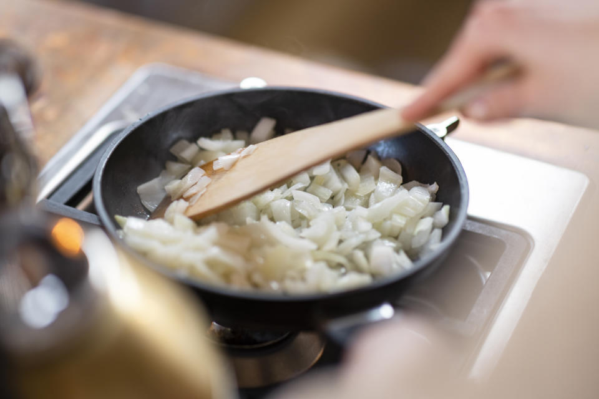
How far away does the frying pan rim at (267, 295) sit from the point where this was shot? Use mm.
The frying pan rim at (267, 295) sits about 452 millimeters away.
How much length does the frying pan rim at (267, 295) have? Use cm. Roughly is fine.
I'd say 21 centimeters.
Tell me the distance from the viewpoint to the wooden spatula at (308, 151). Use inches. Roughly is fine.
It's about 21 inches away.
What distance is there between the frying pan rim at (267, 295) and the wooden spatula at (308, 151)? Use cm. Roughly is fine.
Just about 12 centimeters.
